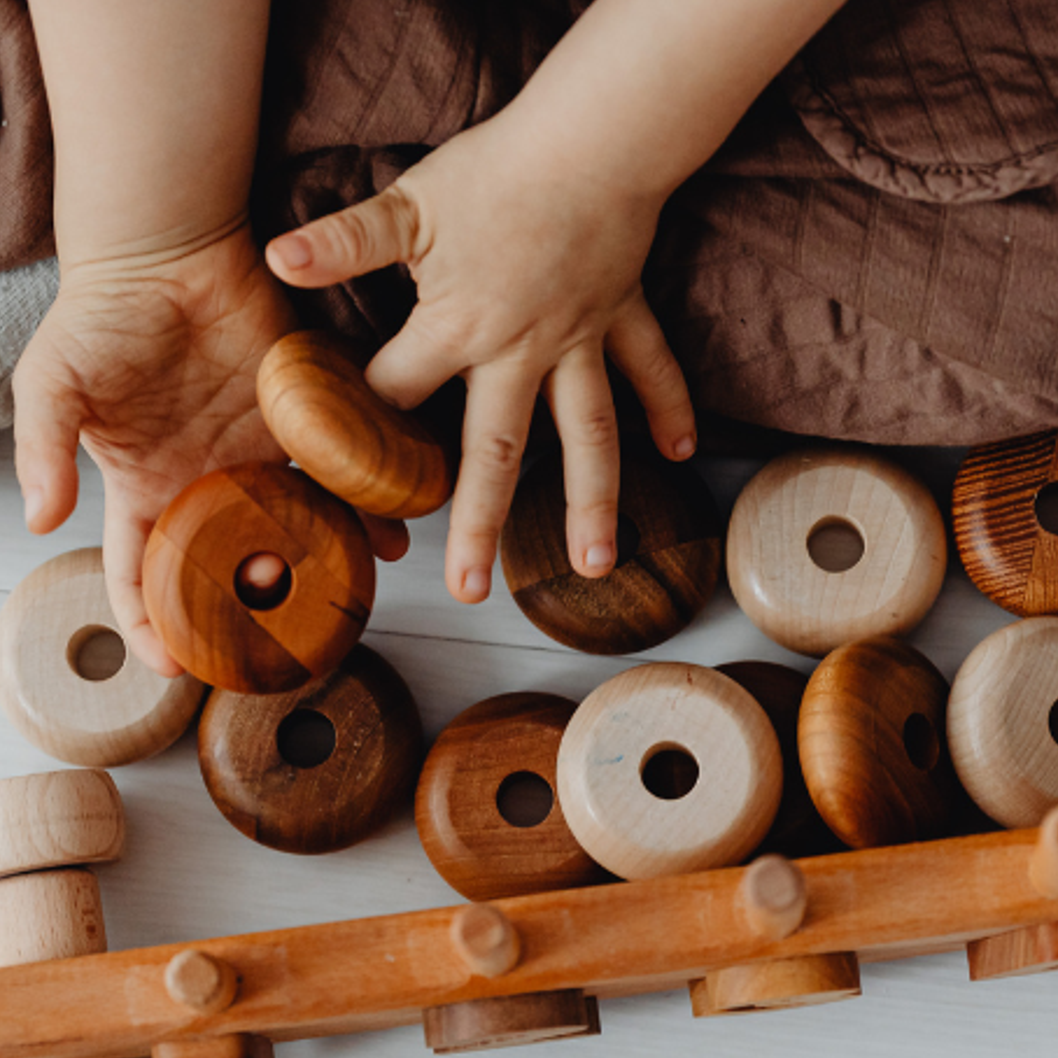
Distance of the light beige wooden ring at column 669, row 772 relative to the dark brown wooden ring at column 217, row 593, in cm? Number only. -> 11
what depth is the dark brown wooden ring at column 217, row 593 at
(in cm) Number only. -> 55
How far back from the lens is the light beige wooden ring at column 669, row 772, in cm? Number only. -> 60
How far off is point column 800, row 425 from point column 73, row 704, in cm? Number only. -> 19
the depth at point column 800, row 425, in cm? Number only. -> 62
